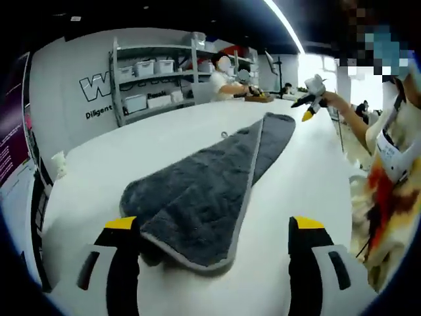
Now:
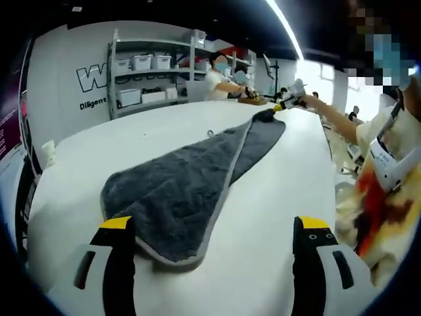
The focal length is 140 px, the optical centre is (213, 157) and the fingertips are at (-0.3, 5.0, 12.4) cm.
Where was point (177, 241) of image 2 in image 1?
[206, 247]
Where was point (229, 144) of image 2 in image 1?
[246, 145]
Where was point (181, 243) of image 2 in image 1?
[211, 248]
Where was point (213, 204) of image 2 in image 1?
[238, 207]
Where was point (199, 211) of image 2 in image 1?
[226, 215]
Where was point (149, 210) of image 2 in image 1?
[176, 218]
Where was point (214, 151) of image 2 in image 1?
[232, 153]
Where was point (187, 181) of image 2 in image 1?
[209, 185]
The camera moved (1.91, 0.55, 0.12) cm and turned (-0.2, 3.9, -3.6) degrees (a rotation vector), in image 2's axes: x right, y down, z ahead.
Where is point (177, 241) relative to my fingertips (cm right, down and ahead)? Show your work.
Same point in image 1: (206, 247)
Lens distortion: too large to triangulate
Depth ~ 13.6 cm
Right of the camera ~ -4.1 cm
Down from the camera ~ 9.7 cm
From the fingertips = (right, down, depth) - fingertips = (-4.1, 9.7, 13.6) - (-0.3, 5.0, 12.4) = (-3.8, 4.7, 1.2) cm
Between the fingers? no
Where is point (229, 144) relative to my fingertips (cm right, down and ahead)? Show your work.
Same point in image 1: (246, 145)
Lens distortion: small
With the camera's turn undone = (246, 145) rotated by (0.2, -3.9, 3.6) degrees = (237, 146)
Shift in x = 237 - 229 = 8 px, too small to triangulate
Depth ~ 37.0 cm
Right of the camera ~ 4.5 cm
Down from the camera ~ -3.6 cm
From the fingertips = (right, down, depth) - fingertips = (4.5, -3.6, 37.0) - (-0.3, 5.0, 12.4) = (4.8, -8.6, 24.6) cm
Between the fingers? no
